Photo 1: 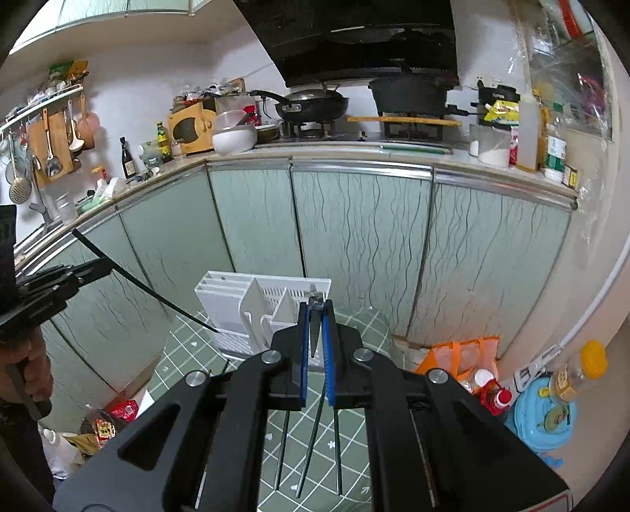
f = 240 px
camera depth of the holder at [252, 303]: 15.9in.
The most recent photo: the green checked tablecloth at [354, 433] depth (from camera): 12.8in.
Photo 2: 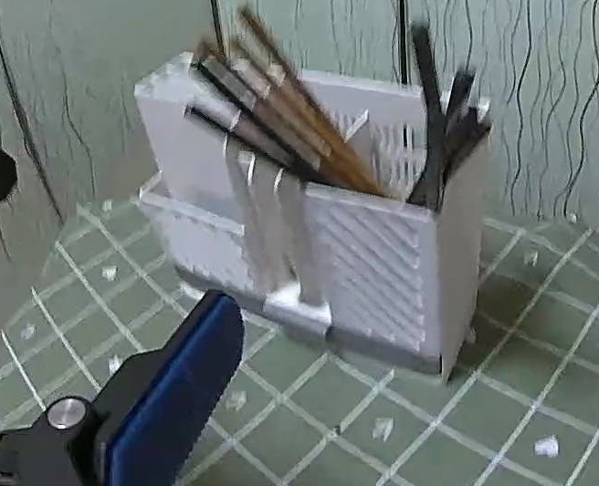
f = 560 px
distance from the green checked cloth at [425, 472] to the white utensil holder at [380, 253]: 5.9in.
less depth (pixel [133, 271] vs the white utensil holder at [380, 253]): The white utensil holder at [380, 253].
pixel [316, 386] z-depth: 15.9in.
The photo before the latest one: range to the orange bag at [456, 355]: 22.8in.
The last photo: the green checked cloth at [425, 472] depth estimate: 13.2in.
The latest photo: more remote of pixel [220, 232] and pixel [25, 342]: Pixel [25, 342].
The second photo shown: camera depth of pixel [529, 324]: 16.0in.
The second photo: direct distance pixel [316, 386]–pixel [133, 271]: 8.6in.
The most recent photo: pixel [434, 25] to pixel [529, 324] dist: 19.5in.
